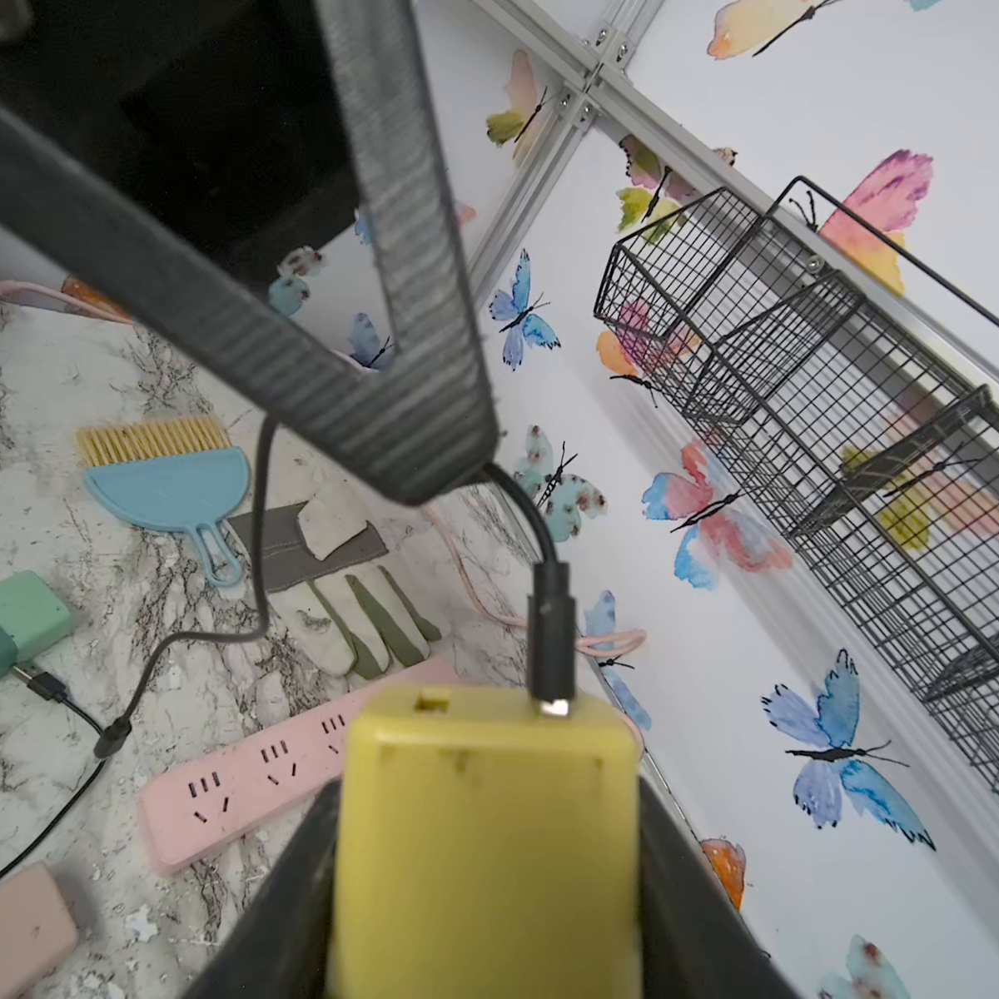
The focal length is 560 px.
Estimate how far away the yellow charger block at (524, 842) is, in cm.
7.1
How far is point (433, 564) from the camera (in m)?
0.564
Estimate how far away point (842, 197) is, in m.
0.462
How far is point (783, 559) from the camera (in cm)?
49.7
